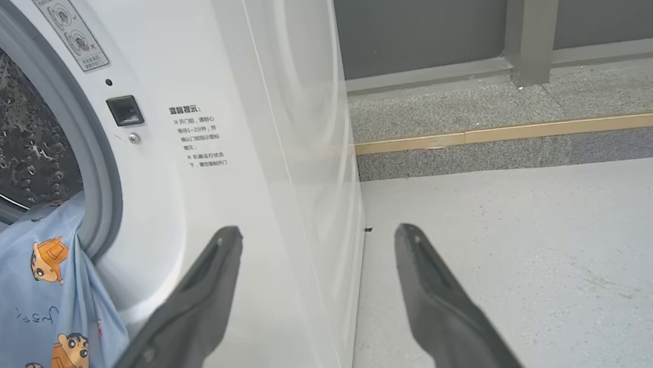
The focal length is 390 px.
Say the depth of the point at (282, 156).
0.313 meters
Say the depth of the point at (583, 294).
0.628 meters
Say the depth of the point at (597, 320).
0.586 meters
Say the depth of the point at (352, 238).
0.649 meters
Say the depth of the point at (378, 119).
1.036 meters
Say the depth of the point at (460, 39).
1.099 meters
